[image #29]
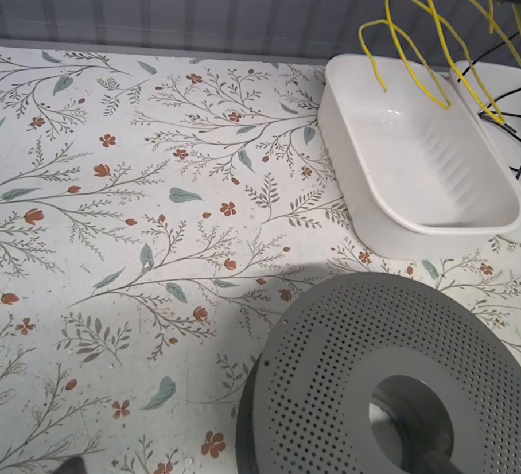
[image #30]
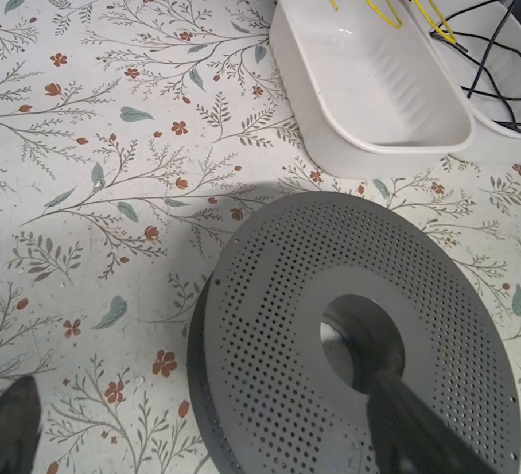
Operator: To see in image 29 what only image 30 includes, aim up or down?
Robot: down
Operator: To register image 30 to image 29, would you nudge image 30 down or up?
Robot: down
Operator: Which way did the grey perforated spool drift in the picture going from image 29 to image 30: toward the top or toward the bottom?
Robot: toward the top
